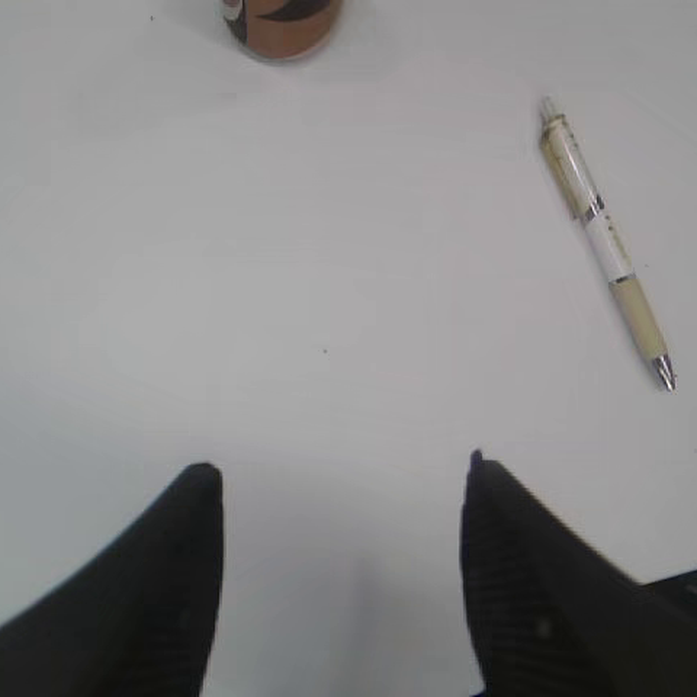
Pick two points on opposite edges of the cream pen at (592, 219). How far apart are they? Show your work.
True size ≈ 14.5 cm
Edges: (542, 110), (671, 391)
Size in pixels = sqrt((671 - 542)^2 + (391 - 110)^2) = 309 px
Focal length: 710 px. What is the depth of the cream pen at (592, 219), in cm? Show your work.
Distance = focal length * true size / size in pixels = 710 * 14.5 / 309 = 33.3 cm
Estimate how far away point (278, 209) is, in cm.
33.1
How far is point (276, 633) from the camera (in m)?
0.30
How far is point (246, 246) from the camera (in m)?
0.33
